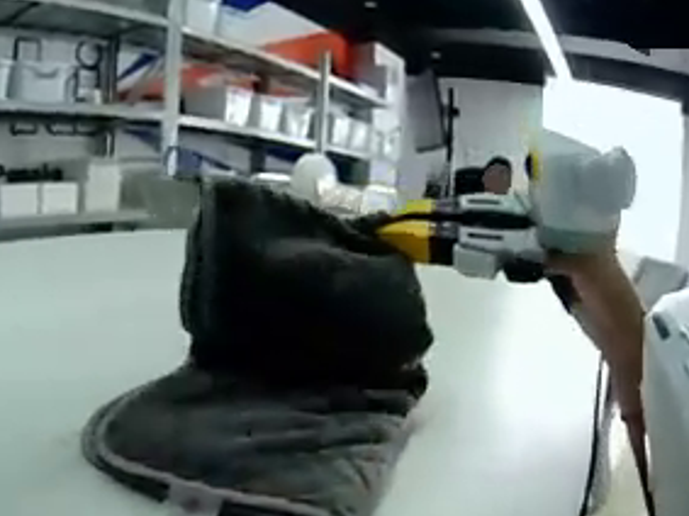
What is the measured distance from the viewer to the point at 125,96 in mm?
3090

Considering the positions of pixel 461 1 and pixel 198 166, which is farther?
pixel 461 1

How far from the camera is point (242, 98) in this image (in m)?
3.37

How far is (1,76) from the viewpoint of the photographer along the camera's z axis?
2.01 m

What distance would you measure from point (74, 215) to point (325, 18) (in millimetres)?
3576

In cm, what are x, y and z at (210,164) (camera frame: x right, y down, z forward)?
(-99.4, -74.2, 386.6)

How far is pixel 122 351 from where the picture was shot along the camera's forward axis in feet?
1.44

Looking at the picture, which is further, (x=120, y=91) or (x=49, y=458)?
(x=120, y=91)

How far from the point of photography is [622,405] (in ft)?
1.15

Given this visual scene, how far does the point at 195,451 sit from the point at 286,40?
16.457 ft

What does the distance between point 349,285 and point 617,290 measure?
0.20 m

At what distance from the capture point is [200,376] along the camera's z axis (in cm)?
34.9

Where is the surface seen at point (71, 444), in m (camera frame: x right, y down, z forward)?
(-0.163, 0.112, 0.266)

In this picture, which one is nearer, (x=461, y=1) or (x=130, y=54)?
(x=130, y=54)

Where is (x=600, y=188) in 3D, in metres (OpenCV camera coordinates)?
(0.176, -0.054, 0.317)

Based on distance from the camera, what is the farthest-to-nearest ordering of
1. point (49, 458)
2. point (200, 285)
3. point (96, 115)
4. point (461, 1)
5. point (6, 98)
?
point (461, 1), point (96, 115), point (6, 98), point (200, 285), point (49, 458)

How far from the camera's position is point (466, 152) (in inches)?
257.01

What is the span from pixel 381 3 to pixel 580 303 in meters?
5.03

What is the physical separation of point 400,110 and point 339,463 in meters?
5.83

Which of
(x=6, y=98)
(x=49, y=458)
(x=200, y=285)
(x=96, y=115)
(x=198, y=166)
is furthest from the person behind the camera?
(x=198, y=166)

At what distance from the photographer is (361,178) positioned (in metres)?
5.38

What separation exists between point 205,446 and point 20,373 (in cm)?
21.2

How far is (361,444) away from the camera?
0.965ft
